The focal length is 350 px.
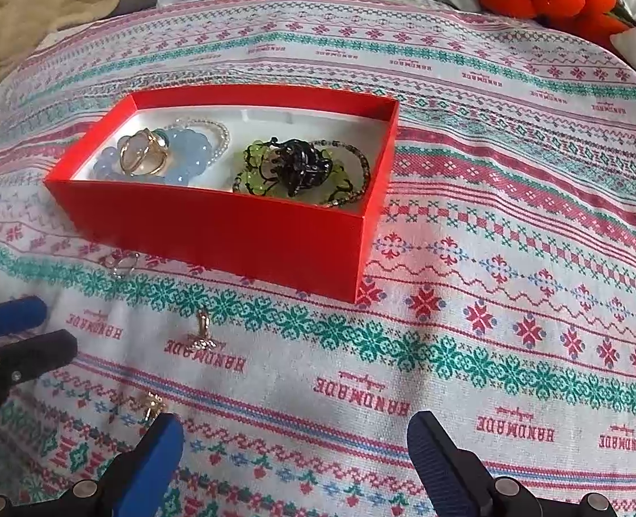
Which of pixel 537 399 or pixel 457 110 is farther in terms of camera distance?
pixel 457 110

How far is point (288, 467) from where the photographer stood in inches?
4.61

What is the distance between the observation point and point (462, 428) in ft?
0.401

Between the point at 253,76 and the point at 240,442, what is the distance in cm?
28.7

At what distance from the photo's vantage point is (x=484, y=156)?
0.213 meters

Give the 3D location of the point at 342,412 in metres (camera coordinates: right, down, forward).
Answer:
(0.011, 0.061, 0.129)

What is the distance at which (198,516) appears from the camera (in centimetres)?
10.0

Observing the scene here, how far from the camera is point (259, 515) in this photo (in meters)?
0.102

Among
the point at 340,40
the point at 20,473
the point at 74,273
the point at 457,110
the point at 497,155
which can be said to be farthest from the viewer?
the point at 340,40

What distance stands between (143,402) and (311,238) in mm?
103

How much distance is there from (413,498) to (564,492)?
0.074m

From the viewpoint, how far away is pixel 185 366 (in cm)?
14.2

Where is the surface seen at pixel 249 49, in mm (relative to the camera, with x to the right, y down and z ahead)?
(-67, -227, 321)

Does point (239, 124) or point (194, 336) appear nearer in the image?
point (194, 336)

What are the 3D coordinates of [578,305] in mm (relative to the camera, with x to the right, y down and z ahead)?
(145, 18, 154)

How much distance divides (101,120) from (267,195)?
5.36 inches

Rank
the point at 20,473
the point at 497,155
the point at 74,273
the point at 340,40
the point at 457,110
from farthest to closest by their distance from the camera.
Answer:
the point at 340,40, the point at 457,110, the point at 497,155, the point at 74,273, the point at 20,473

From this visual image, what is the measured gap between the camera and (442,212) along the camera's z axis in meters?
0.184

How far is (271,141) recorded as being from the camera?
0.169m

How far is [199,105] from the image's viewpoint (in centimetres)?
20.1

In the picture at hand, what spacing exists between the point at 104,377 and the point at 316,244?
119 millimetres

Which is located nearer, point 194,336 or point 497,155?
point 194,336

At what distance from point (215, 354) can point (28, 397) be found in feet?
0.378
